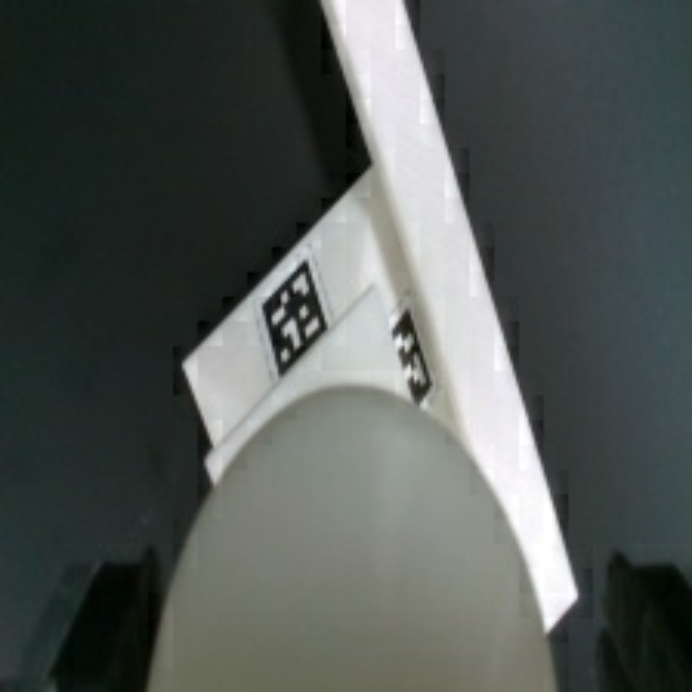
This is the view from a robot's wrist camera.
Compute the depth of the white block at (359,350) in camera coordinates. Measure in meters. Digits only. 0.137
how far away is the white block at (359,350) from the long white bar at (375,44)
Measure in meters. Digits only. 0.061
